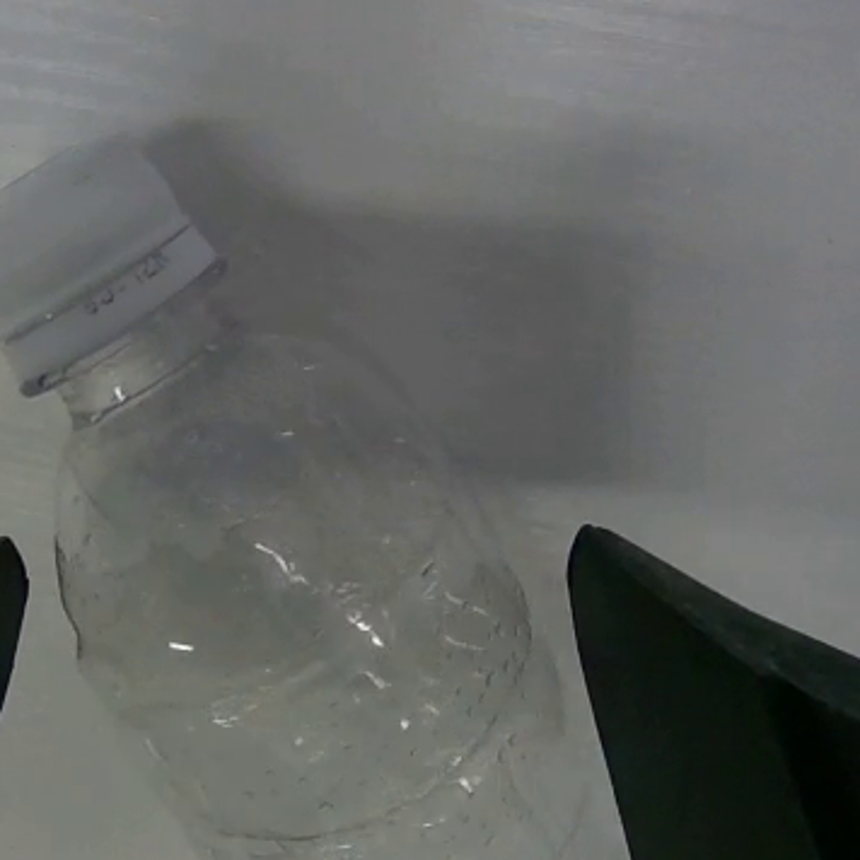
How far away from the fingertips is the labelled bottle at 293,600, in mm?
It measures 10 mm.

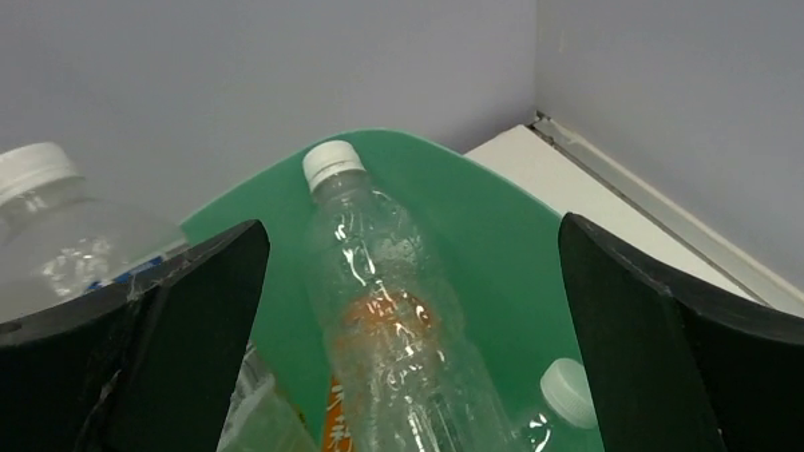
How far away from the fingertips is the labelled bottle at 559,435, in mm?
It measures 162 mm.

